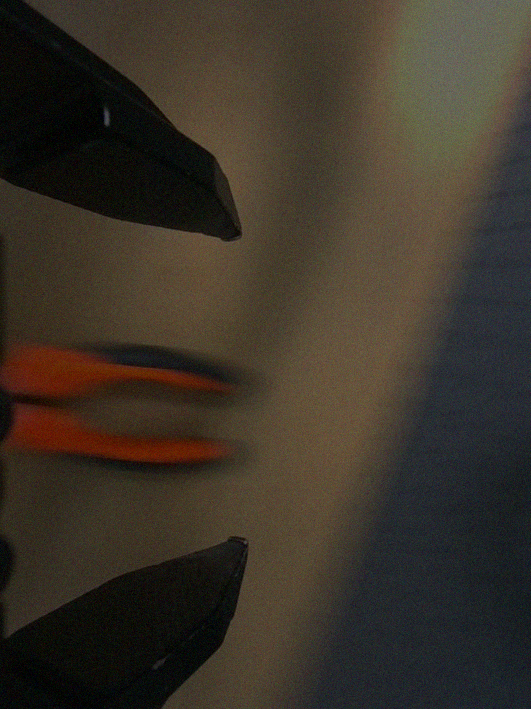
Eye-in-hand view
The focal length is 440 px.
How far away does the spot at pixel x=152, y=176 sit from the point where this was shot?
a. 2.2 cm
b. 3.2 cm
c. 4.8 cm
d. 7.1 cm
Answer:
d
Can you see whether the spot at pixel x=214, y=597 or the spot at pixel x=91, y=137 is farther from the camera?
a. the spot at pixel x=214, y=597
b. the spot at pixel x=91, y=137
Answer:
a
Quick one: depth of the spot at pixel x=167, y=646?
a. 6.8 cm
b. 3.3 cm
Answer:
a
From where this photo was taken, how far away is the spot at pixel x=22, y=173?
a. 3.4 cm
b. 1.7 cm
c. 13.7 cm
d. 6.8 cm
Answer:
d
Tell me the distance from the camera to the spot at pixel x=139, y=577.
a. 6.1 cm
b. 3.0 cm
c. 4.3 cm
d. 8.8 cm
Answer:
d
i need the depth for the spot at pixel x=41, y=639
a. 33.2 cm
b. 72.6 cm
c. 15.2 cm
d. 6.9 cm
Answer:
d
